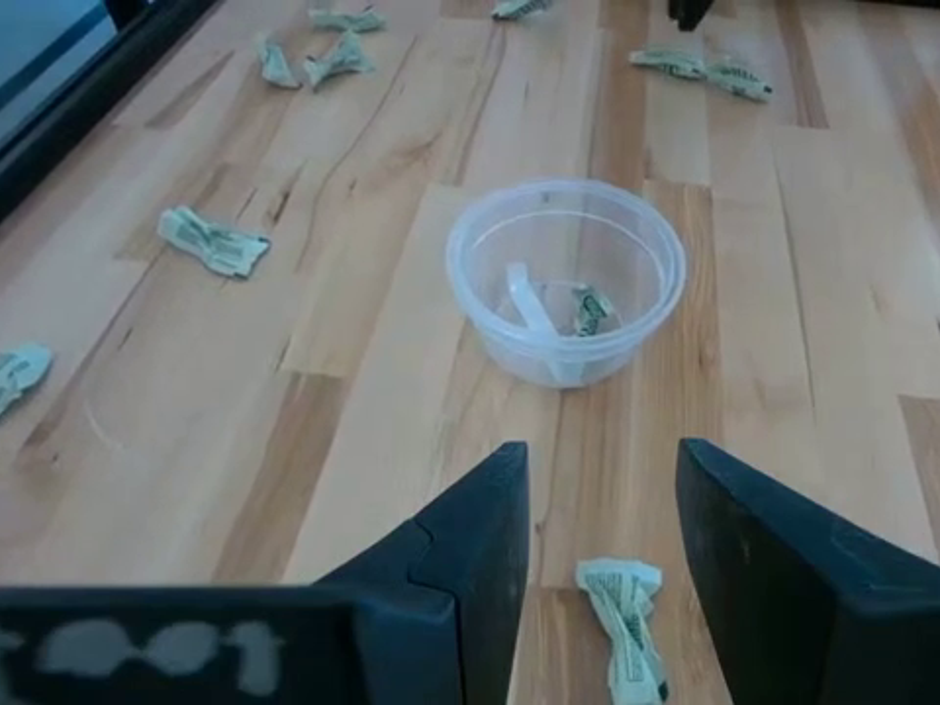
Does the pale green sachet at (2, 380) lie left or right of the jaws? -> left
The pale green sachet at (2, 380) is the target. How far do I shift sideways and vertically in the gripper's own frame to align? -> left 25.8 cm and down 5.0 cm
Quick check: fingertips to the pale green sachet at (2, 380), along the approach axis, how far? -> 16.4 cm
